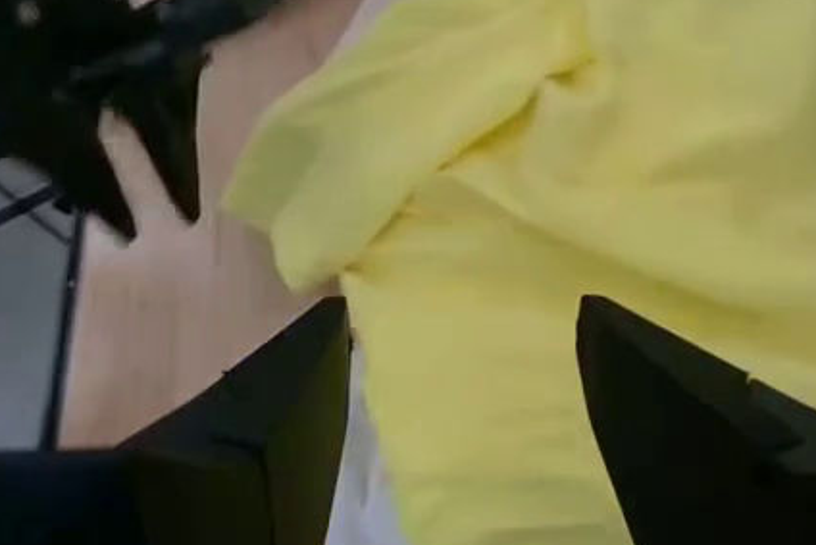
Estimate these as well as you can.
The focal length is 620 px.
1. Tell me whether the jaws would still fall short of the yellow T-shirt near 693,122 once pushed 100 millimetres along their axis. True or false?
true
2. how far is the yellow T-shirt near 693,122 off the gripper centerline, left or right? In millimeters, please.
right: 114 millimetres
3. The yellow T-shirt near 693,122: how far above or below the gripper axis, as the wrist camera sees it? In millimeters, please.
up: 1 millimetre
